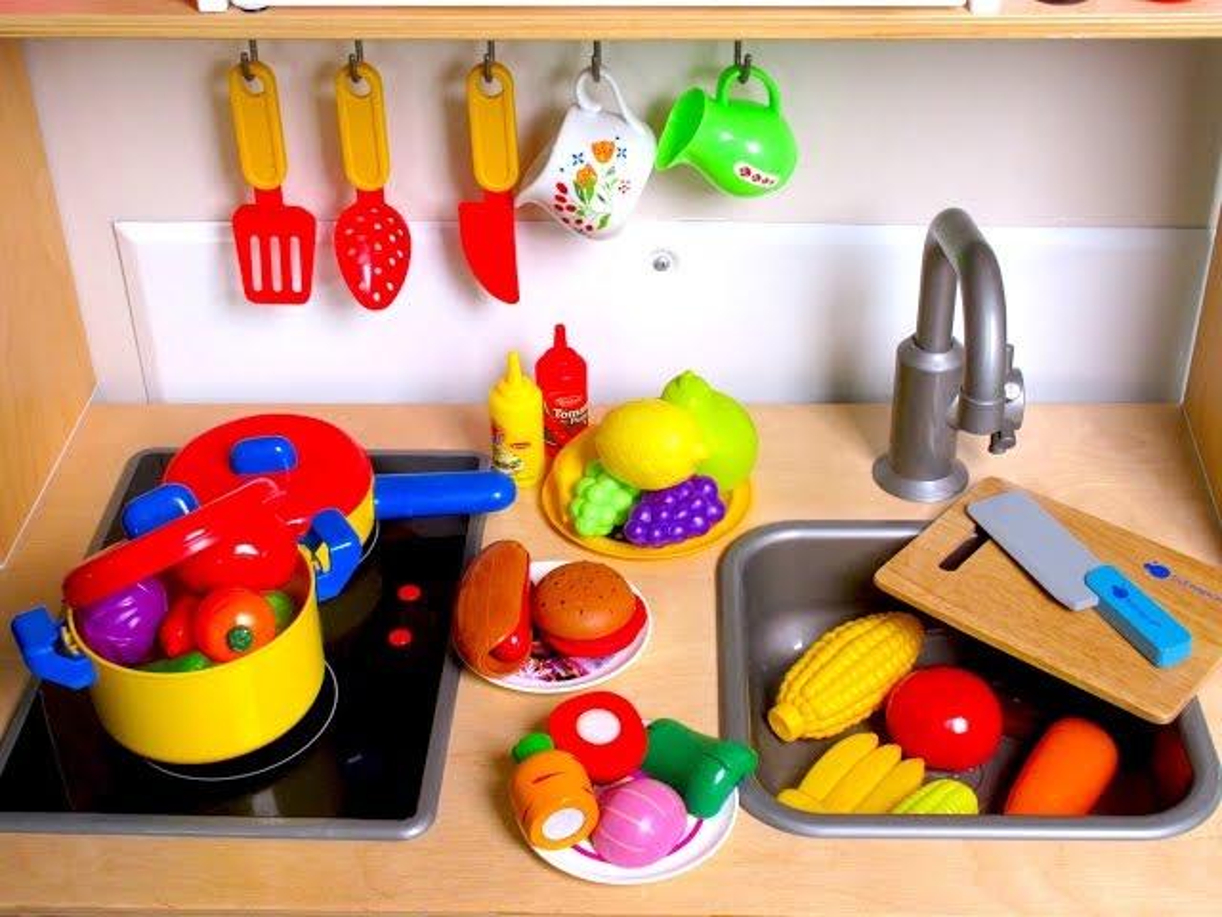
To fit around the white toy knife at (1079,575), the fingers should spread 0.04 m.
Of the yellow toy pot at (218,686) and the red slotted spoon at (369,213), the one nearer the lens is the yellow toy pot.
The actual length of the white toy knife at (1079,575) is close to 0.16 m.
Measured from the camera, the white toy knife at (1079,575) is 1.48 m away.
The range from the camera to the white plate at (665,866) is 1.32 m.
Weighing the yellow plate at (613,547) against the red pot lid at (176,541) for camera distance, the nearer is the red pot lid.
The true width of the yellow toy pot at (218,686) is 0.15 m.
